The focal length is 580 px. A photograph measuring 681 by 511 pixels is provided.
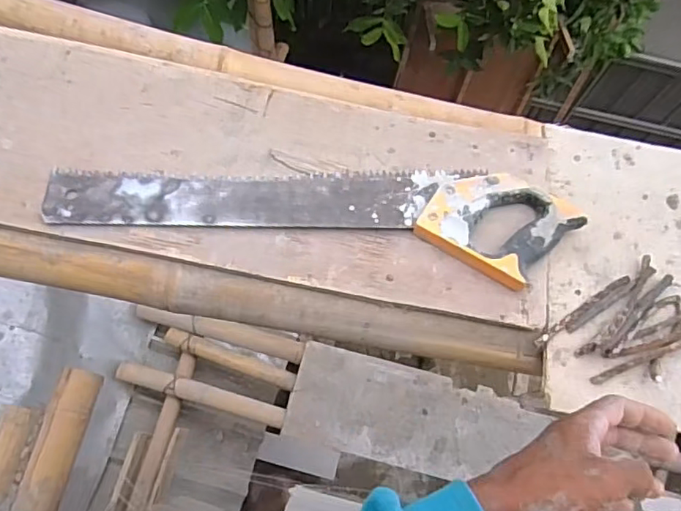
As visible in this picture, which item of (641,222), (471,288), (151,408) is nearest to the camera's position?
(471,288)

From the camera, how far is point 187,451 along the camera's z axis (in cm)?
242.5

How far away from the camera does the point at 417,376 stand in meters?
2.328

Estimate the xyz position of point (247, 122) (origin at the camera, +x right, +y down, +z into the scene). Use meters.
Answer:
(-0.101, -0.144, 0.627)

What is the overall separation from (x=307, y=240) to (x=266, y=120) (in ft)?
0.496

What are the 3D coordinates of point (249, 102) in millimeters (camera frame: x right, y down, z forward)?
(-101, -168, 638)

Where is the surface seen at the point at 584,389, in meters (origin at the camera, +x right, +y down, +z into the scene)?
(0.230, 0.126, 0.545)

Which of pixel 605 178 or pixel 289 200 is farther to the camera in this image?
pixel 605 178

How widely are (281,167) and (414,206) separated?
0.470 feet

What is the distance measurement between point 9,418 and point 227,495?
49.26 inches

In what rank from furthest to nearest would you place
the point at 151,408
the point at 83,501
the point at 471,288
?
the point at 151,408 > the point at 83,501 > the point at 471,288

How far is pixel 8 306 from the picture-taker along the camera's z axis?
2061mm

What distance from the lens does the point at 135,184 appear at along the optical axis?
0.576 metres

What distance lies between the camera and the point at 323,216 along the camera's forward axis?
57.7 cm

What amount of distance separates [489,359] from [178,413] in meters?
2.022

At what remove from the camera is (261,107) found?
63.7cm

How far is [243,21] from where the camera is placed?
2498 millimetres

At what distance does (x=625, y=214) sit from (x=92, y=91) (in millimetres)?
588

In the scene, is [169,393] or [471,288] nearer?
[471,288]

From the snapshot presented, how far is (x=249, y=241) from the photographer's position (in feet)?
1.860

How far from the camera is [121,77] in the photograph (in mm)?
633

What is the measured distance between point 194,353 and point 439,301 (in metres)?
1.972
